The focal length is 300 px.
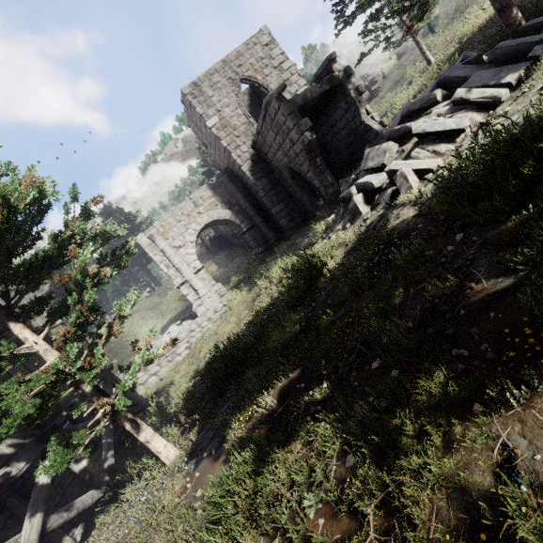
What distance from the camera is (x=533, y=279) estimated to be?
2646 mm

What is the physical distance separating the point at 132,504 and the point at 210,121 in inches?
642

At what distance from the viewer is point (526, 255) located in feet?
9.25

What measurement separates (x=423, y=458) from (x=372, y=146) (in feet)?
30.4

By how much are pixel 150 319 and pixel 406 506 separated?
29111mm

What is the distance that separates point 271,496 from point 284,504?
0.56 feet

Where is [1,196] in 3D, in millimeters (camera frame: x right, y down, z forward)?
(-4174, -1160, 4511)

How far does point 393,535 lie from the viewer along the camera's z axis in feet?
6.88

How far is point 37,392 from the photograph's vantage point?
16.8 feet

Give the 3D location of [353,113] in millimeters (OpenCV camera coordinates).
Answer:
(3564, -6921, 13158)

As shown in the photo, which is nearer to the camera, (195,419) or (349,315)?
(349,315)

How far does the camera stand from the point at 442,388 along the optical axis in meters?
2.59

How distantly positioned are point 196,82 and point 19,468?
17.4 meters

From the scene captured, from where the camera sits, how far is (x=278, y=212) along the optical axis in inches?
672

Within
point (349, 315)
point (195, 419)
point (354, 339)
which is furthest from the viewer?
point (195, 419)

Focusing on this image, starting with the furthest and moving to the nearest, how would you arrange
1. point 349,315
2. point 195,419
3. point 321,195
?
point 321,195 > point 195,419 > point 349,315

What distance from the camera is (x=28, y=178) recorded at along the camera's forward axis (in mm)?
5118

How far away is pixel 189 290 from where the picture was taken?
60.7ft

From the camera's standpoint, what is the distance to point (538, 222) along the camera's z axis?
3.02 m

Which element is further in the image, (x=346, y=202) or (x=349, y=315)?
(x=346, y=202)

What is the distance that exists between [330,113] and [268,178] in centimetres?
453

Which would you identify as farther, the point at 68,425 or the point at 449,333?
the point at 68,425

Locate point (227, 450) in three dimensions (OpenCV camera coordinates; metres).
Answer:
(-0.69, 2.79, 4.71)
